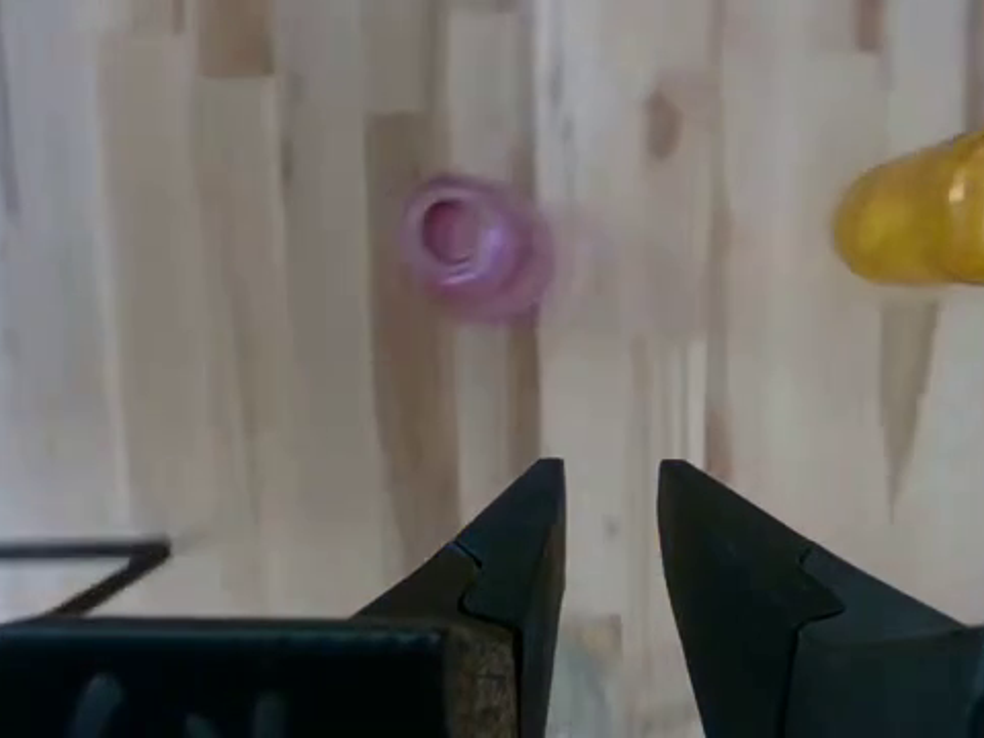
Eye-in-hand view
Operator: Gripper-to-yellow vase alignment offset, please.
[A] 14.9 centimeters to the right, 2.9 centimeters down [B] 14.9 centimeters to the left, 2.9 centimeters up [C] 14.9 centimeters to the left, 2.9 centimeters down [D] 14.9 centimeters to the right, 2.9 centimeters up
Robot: [D]
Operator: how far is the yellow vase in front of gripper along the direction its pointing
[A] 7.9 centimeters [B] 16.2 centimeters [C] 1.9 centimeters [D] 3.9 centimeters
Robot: [B]
